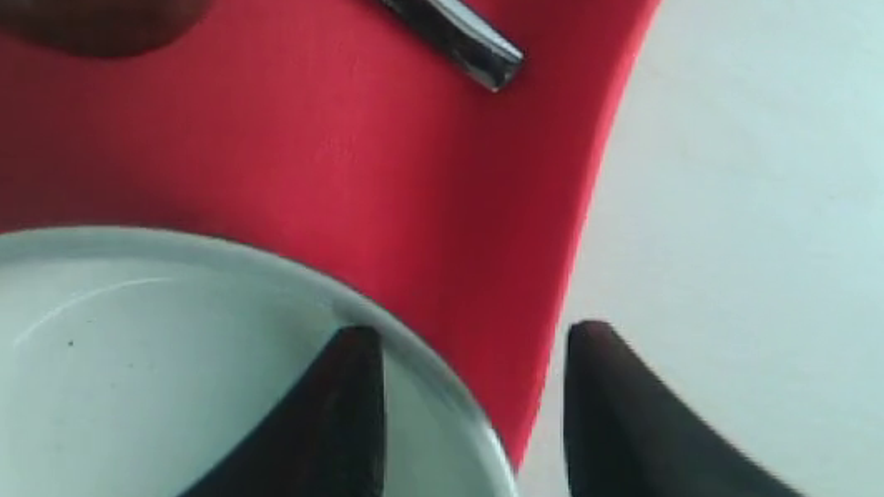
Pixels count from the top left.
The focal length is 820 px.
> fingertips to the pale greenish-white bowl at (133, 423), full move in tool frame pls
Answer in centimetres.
Left 6.7 cm, then down 3.4 cm, then forward 3.6 cm
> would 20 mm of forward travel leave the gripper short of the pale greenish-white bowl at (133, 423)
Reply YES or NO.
YES
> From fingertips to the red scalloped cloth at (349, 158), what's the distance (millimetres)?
~60 mm
